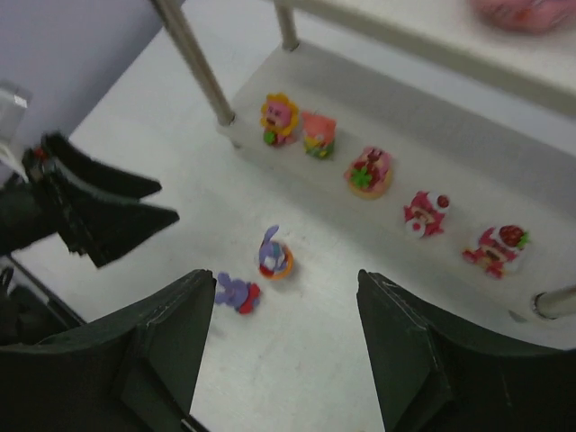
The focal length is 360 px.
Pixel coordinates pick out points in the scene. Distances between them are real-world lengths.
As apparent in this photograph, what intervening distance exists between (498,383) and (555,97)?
15.0 cm

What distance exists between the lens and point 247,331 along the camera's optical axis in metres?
0.472

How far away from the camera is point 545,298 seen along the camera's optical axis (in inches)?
13.60

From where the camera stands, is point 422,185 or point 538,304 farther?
point 422,185

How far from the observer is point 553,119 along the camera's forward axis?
494mm

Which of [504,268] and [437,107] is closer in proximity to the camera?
[504,268]

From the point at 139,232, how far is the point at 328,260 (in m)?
0.253

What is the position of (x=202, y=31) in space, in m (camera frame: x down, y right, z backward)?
(-0.361, -0.165, -0.691)

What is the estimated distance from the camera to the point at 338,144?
47.2 cm

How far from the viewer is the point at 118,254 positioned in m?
0.325

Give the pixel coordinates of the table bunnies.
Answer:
(273, 256)

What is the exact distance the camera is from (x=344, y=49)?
0.607 m

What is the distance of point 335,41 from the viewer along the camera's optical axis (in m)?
0.616

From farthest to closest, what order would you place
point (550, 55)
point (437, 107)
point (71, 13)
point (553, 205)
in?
point (71, 13)
point (437, 107)
point (553, 205)
point (550, 55)

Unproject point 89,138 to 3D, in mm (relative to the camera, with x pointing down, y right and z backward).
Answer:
(-141, -362, -647)

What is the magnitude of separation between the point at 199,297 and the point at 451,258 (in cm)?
34.7

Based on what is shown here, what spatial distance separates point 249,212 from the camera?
1.746 ft

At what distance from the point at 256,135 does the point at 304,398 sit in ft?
1.149
